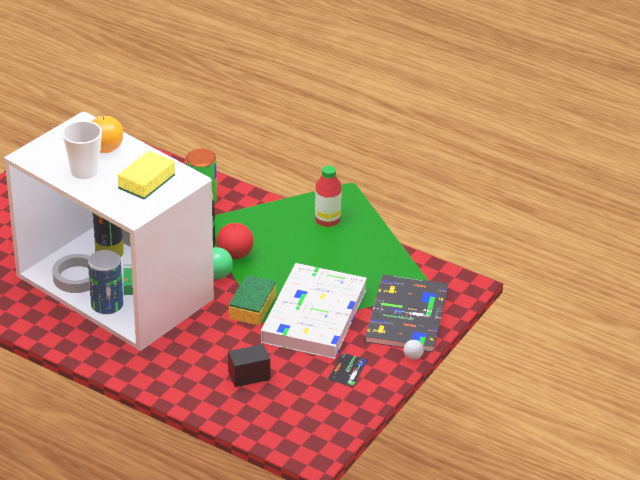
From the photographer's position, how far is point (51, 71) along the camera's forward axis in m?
5.834

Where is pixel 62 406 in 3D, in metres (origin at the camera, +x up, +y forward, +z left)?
(-0.411, 4.644, 0.635)

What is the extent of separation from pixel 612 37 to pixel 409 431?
1.974 m

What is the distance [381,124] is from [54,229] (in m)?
1.867

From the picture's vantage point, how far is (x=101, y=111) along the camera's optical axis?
566.6cm

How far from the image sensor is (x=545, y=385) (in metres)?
4.739

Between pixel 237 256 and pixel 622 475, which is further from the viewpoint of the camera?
pixel 622 475

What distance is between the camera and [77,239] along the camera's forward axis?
4.025 metres

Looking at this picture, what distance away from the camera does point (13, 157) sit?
3757 mm

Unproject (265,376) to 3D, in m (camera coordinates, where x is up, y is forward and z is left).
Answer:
(-0.268, 3.693, 0.107)

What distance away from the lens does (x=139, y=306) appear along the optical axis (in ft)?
12.125

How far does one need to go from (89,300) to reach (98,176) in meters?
0.295

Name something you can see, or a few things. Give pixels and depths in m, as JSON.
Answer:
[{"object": "cup", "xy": [83, 148], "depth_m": 3.646}]

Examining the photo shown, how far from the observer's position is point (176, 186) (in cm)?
369.1

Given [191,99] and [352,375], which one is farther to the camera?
[191,99]

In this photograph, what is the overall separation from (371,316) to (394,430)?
0.827 metres

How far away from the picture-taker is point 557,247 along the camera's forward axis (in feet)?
17.012

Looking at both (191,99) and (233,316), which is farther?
(191,99)
